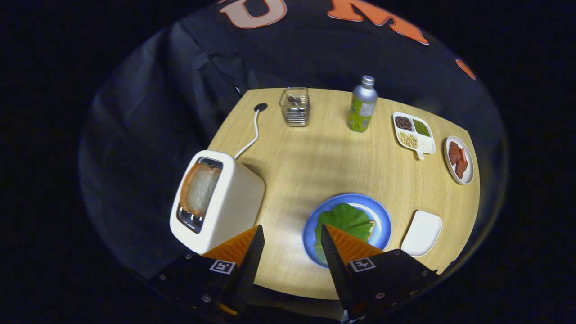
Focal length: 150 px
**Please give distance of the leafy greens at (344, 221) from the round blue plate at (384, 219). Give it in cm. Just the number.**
9.9

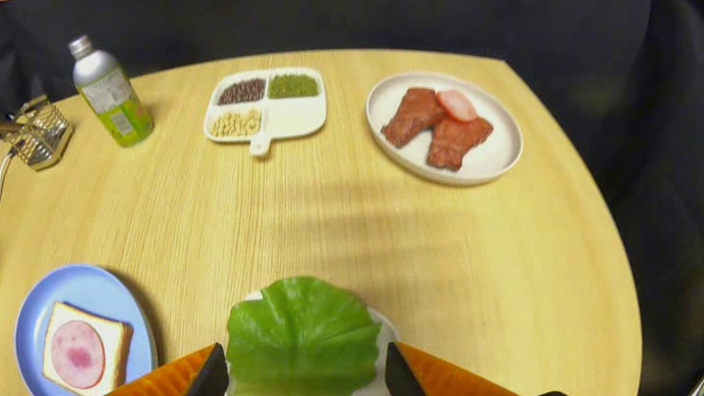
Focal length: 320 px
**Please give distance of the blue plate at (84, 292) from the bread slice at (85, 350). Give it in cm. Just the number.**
7.7

